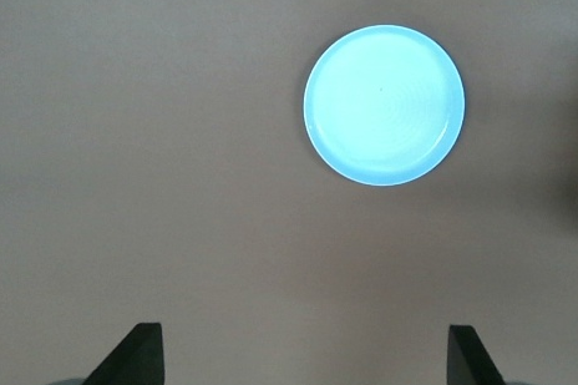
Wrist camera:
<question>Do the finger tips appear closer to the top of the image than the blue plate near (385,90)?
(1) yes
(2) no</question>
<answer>2</answer>
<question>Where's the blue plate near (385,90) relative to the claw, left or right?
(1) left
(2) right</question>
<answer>2</answer>
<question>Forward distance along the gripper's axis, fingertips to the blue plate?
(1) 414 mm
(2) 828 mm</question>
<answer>1</answer>
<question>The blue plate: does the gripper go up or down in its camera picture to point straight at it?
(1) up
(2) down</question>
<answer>1</answer>
